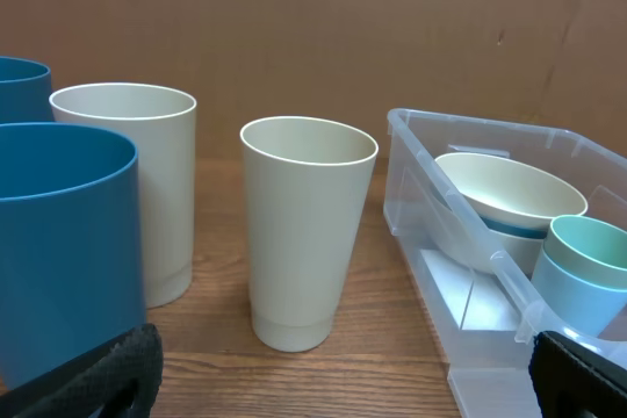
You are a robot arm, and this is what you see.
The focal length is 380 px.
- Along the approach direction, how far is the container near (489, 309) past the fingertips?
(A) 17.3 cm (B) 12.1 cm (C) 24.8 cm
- (B) 12.1 cm
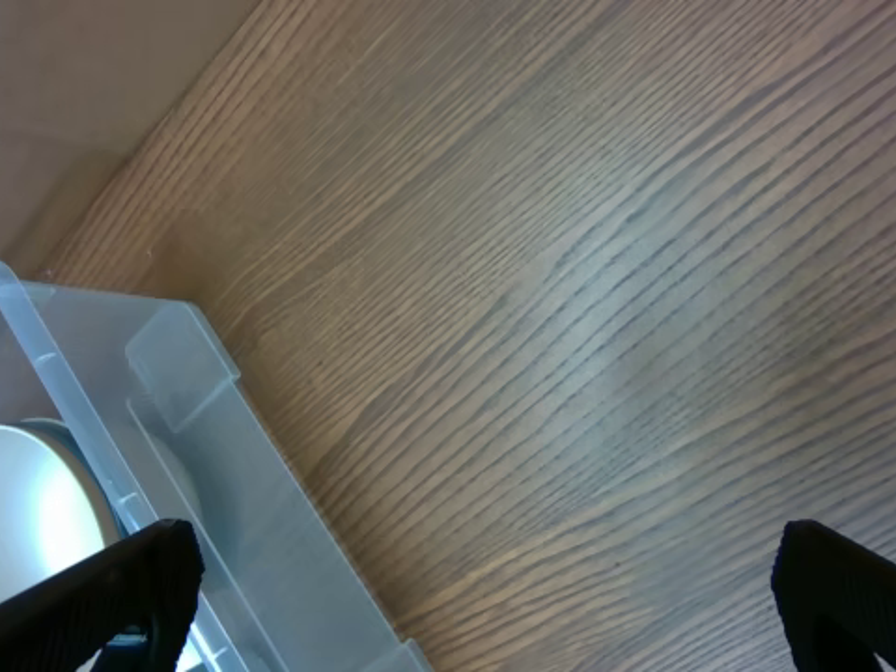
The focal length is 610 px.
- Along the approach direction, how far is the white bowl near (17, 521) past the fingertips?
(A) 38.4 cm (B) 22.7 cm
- (B) 22.7 cm
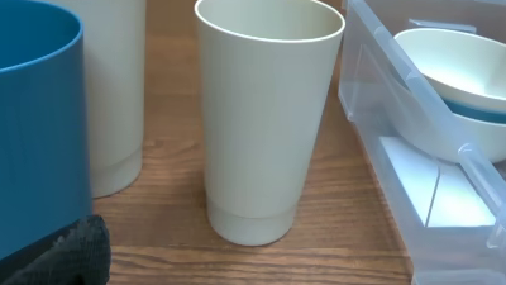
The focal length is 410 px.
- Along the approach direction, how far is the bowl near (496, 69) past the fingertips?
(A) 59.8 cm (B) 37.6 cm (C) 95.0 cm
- (B) 37.6 cm
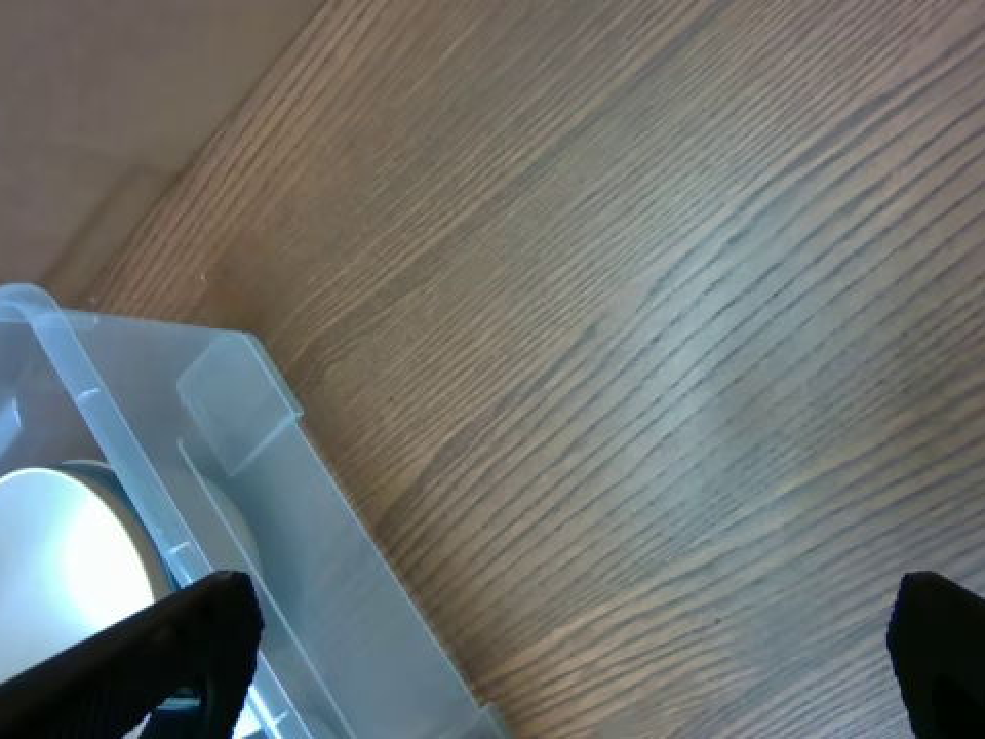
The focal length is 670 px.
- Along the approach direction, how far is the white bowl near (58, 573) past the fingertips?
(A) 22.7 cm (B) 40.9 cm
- (A) 22.7 cm
